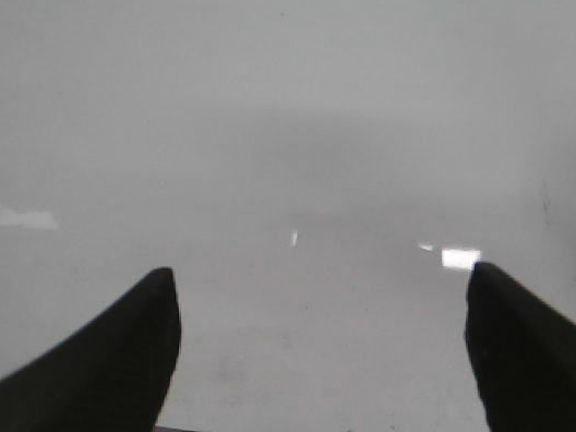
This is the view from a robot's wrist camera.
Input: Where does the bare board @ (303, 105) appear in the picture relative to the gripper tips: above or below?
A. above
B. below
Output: A. above
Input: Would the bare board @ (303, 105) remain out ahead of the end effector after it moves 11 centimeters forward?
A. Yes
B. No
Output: A. Yes
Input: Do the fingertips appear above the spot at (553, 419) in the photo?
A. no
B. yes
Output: B. yes
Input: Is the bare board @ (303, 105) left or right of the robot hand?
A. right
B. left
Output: B. left
